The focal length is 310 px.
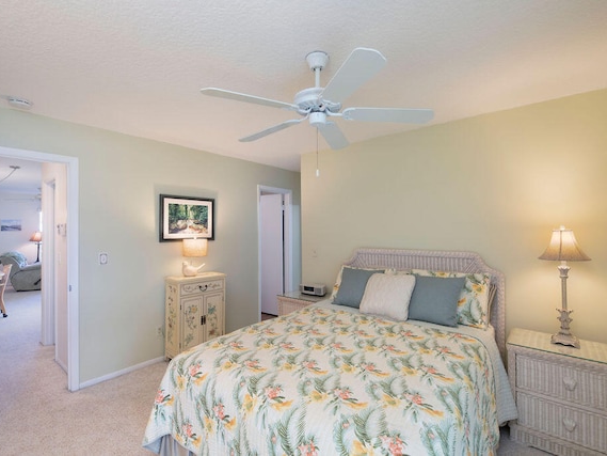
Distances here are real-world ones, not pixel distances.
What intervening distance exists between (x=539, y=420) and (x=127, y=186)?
4000 mm

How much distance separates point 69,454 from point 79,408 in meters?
0.61

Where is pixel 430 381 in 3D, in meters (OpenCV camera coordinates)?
(0.61, 0.73, 1.48)

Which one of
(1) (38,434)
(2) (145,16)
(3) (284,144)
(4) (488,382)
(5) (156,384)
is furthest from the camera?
(3) (284,144)

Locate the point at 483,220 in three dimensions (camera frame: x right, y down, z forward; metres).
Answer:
(1.61, -0.07, 2.77)

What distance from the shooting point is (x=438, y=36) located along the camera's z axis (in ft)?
5.37

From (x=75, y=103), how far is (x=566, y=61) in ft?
11.3

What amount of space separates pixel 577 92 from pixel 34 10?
340 centimetres

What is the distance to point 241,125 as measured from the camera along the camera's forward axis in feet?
9.82

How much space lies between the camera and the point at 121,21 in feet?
5.03

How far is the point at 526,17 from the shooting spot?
1.49m

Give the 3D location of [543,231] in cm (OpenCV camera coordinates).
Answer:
(193, 3, 249)

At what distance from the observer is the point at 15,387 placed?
2963 mm

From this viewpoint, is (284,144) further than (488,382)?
Yes

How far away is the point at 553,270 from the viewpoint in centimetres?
244

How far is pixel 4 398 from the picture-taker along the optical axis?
2.76 meters

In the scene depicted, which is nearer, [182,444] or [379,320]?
[182,444]

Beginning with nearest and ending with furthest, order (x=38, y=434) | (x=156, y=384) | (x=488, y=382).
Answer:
(x=488, y=382), (x=38, y=434), (x=156, y=384)

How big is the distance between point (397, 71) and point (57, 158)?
2.96m

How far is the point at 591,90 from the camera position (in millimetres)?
2282

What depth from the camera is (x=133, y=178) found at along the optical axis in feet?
11.0

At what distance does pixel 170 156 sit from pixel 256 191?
1317 millimetres
